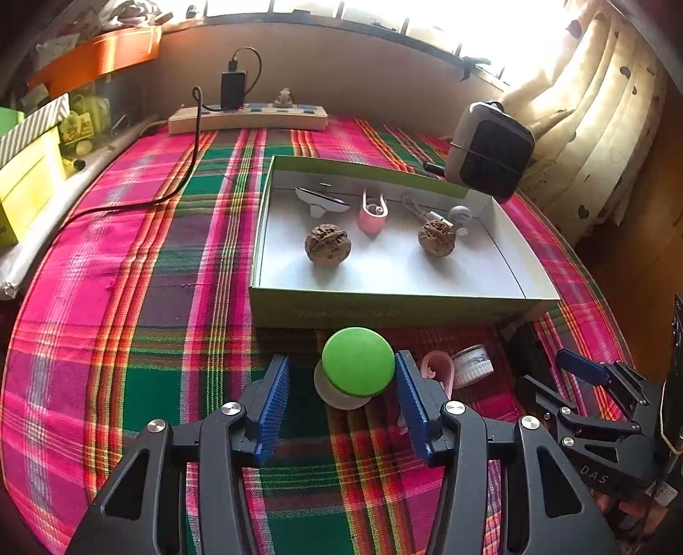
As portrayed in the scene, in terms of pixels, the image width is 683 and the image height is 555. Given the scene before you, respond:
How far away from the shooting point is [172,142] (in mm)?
271

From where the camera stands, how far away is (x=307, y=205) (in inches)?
8.52

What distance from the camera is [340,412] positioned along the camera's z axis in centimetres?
12.4

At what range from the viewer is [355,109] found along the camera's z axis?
1.535ft

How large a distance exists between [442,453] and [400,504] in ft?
0.224

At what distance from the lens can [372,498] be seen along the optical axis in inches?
3.85

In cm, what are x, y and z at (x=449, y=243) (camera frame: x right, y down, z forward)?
(8.6, -3.8, 19.4)

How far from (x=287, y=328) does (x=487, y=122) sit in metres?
0.323

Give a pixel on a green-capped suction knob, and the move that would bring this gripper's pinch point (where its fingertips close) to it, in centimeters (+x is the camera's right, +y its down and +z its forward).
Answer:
(357, 361), offset (0.7, -0.4, -2.0)

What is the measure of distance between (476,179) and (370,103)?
32.3 cm

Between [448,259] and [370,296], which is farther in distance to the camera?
[448,259]

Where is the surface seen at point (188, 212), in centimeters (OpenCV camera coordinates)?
(-12.8, -6.5, 18.7)

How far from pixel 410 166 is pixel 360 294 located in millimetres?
290

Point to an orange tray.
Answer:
(98,56)

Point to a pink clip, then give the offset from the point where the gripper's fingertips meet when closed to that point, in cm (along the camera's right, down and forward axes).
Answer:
(372,216), offset (2.5, -9.2, 6.8)

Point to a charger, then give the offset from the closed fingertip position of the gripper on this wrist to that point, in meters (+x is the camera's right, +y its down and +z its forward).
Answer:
(232, 89), offset (-0.163, -0.336, 0.155)

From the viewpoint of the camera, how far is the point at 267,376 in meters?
0.095

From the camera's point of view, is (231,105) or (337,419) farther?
(231,105)

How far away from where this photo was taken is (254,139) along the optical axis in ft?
0.985

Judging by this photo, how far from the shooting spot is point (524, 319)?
184mm

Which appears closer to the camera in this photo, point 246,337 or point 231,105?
point 246,337
